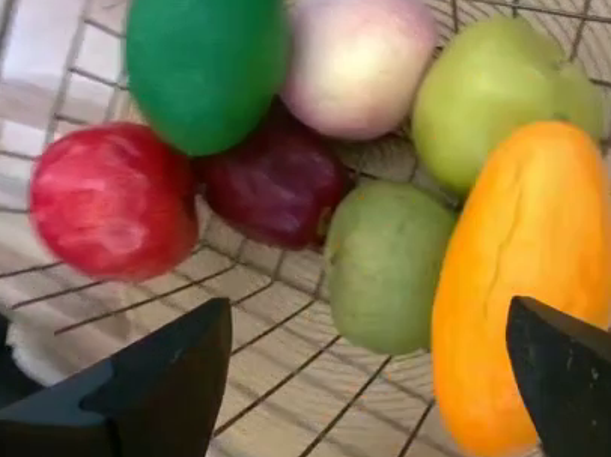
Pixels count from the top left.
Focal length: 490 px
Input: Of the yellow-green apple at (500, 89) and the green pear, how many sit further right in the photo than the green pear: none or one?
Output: One.
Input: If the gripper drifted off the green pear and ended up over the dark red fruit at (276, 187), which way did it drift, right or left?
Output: Left.
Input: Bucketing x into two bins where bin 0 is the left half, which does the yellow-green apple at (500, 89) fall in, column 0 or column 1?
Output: Column 1.
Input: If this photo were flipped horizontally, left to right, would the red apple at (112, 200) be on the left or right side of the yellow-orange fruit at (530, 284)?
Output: Right.
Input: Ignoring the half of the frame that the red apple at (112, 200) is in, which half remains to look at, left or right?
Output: Right.
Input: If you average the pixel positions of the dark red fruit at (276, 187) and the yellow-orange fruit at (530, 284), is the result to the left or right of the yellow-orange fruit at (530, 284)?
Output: Left.
